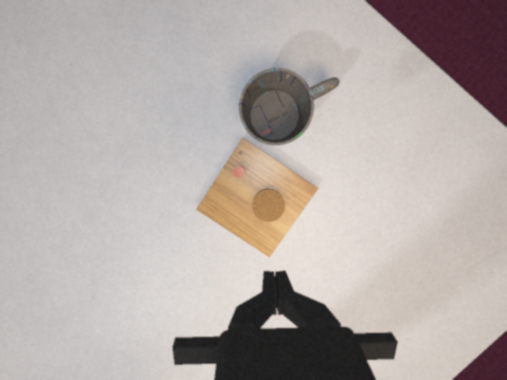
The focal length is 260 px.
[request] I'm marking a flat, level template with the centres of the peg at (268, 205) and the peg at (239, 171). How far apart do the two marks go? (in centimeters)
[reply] 5.5 cm
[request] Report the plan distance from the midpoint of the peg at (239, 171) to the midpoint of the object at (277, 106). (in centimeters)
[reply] 8.1 cm
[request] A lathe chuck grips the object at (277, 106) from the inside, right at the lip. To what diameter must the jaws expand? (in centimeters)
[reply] 7.1 cm
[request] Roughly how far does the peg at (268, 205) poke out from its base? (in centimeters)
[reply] 0.7 cm
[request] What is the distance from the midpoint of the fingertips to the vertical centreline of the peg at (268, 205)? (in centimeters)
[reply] 1.2 cm
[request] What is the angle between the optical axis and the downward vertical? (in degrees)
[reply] 8°
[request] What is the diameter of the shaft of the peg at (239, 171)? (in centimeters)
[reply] 1.4 cm
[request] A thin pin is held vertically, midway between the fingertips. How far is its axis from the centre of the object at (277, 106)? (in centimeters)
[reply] 12.3 cm
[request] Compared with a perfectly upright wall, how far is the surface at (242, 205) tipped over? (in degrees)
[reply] 90°
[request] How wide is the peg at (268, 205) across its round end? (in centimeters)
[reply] 4.1 cm
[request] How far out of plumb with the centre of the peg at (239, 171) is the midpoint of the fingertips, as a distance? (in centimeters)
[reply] 6.6 cm
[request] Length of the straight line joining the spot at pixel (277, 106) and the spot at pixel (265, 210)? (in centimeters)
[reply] 12.9 cm
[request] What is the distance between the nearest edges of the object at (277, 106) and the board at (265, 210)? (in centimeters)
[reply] 1.1 cm
